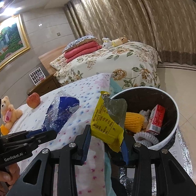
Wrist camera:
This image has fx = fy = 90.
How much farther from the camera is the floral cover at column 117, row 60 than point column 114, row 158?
62.6 centimetres.
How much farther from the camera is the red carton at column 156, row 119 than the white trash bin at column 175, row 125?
8.8 centimetres.
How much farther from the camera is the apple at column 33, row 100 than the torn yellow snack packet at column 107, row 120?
32.5 centimetres.
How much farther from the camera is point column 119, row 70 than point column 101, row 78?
43.4 centimetres.
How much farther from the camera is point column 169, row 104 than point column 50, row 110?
3.0 centimetres.
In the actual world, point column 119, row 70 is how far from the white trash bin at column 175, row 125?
75.2 centimetres.
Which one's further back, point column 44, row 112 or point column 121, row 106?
Point column 44, row 112.
